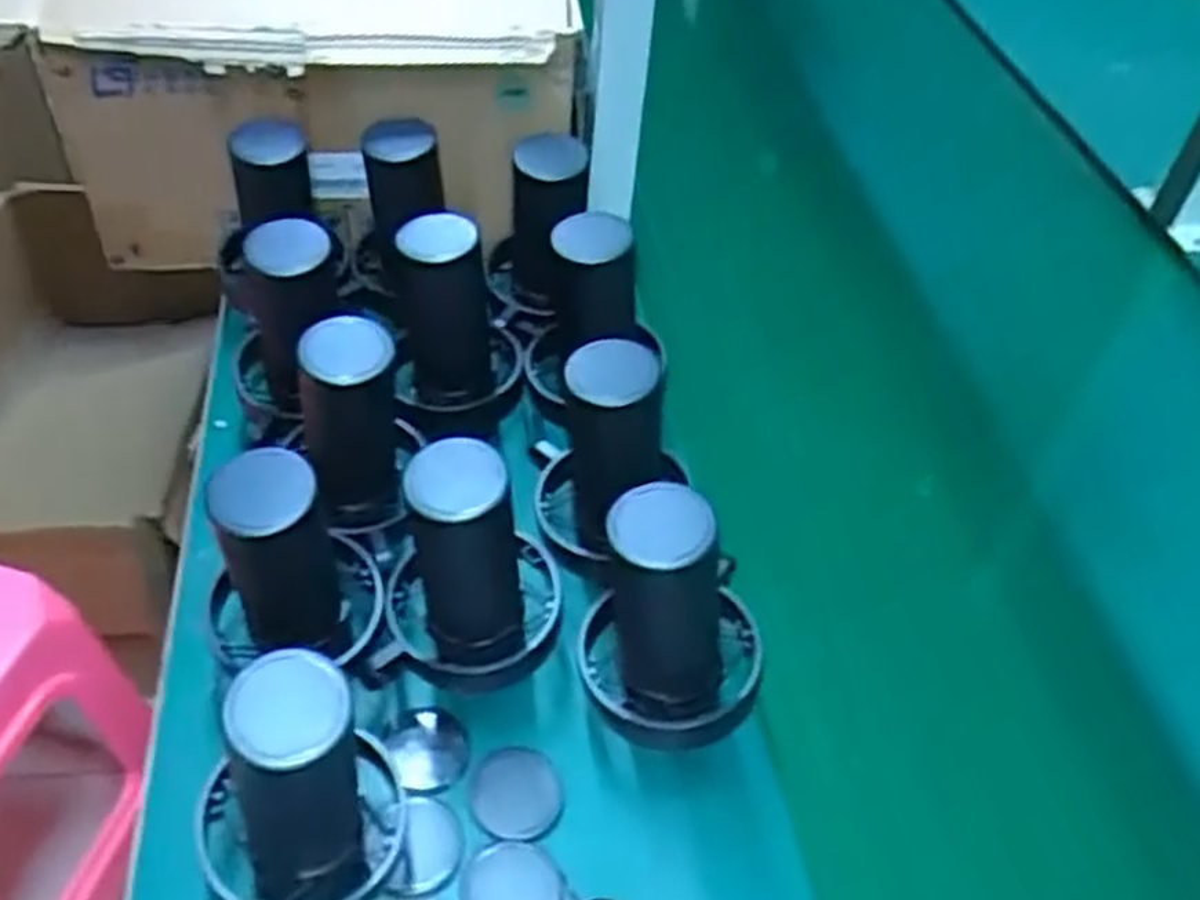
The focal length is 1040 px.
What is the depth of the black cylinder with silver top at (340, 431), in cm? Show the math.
Edge pixels: (343, 314), (357, 521)
Real size ≈ 12.2 cm
Size in the image = sqrt((357 - 343)^2 + (521 - 314)^2) = 207 px
Distance from the camera = focal length * real size / size in the image = 1040 * 12.2 / 207 = 61.3 cm
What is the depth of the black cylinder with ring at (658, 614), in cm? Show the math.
Edge pixels: (669, 482), (669, 746)
Real size ≈ 13.5 cm
Size in the image = 746 - 482 = 264 px
Distance from the camera = focal length * real size / size in the image = 1040 * 13.5 / 264 = 53.2 cm
